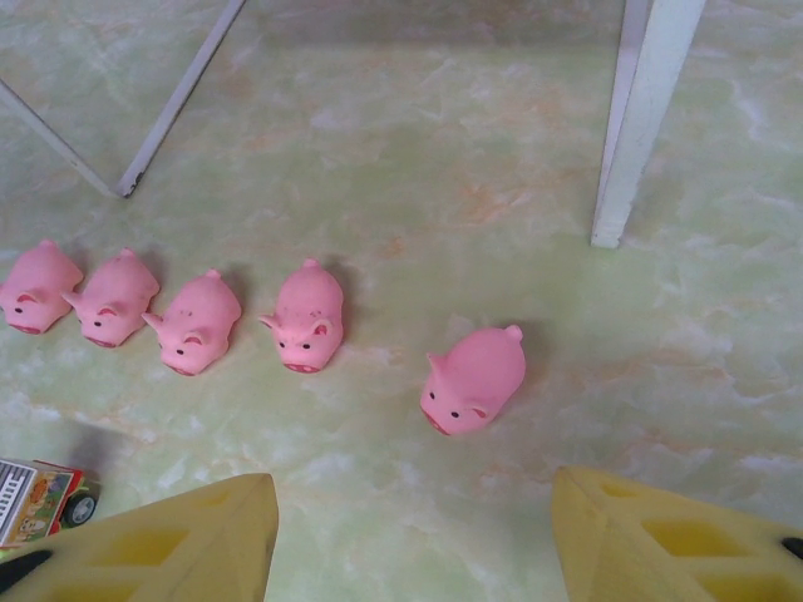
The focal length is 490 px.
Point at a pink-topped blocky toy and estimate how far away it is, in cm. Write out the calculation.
Location: (43, 275)
Endpoints: (14, 265), (61, 315)
Size in pixels = √((61 - 14)² + (315 - 265)²) = 69 px
Actual size ≈ 3.5 cm
Depth = focal length · actual size / size in pixels = 490 · 3.5 / 69 = 24.9 cm
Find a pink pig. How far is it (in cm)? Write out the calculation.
Location: (472, 381)
Endpoints: (422, 406), (523, 357)
Size in pixels = √((523 - 422)² + (406 - 357)²) = 112 px
Actual size ≈ 4.4 cm
Depth = focal length · actual size / size in pixels = 490 · 4.4 / 112 = 19.2 cm
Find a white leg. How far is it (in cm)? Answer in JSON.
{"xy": [656, 43], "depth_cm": 13.0}
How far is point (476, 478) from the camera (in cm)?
19.4
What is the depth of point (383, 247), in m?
0.250
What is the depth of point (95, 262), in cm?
28.3
